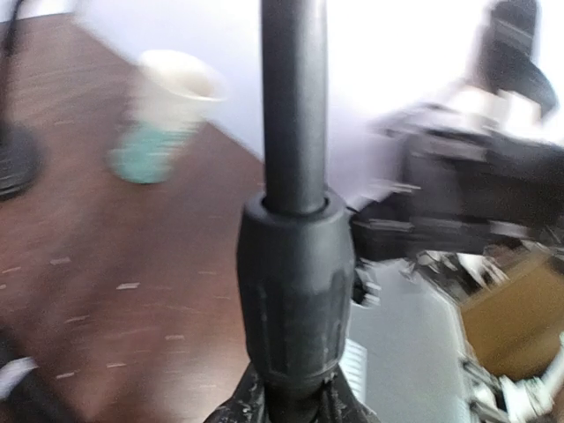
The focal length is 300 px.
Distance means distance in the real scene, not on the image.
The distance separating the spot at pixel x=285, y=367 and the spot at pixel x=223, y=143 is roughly 48.0 cm.
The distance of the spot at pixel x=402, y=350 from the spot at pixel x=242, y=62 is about 61.1 cm.
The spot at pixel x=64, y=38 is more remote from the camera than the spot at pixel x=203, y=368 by 12.5 cm.
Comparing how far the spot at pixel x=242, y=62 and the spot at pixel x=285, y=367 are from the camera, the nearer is the spot at pixel x=285, y=367.
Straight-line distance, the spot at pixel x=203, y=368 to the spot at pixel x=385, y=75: 54.6 cm.
